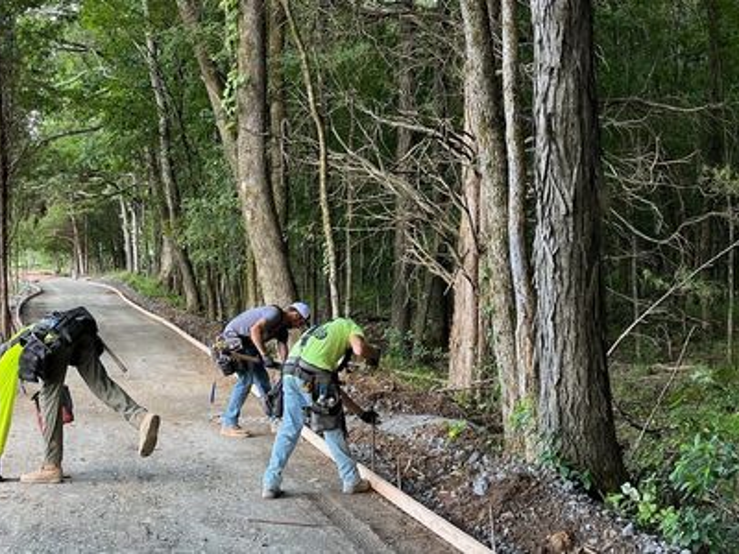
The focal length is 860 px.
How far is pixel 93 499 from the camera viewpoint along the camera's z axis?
684 cm

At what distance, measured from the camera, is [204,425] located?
976 centimetres

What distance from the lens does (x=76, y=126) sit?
30.2 meters

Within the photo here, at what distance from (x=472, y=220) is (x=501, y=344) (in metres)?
2.14

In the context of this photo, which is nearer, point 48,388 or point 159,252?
point 48,388

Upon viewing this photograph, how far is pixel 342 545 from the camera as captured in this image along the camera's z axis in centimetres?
595

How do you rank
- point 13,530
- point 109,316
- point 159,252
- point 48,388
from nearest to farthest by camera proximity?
point 13,530, point 48,388, point 109,316, point 159,252

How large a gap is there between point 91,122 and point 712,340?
20.7 meters

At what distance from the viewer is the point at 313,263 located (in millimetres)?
22483

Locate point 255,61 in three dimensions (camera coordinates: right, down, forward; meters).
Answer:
(-1.72, -3.25, 12.94)

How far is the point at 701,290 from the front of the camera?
1247 cm

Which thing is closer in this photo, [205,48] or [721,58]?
[205,48]

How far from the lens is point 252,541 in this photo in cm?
598

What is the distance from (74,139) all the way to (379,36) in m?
20.0

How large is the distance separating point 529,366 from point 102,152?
2301 centimetres

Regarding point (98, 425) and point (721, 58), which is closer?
point (98, 425)

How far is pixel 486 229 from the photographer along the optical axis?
330 inches

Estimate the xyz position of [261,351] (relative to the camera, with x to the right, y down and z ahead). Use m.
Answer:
(-1.11, 0.77, 8.79)

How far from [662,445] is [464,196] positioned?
3717 millimetres

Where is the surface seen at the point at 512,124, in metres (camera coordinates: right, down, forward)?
(1.18, -1.26, 7.22)

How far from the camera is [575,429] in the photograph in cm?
660

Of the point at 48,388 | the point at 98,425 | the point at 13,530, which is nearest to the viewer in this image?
the point at 13,530

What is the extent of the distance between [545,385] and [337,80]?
8369mm
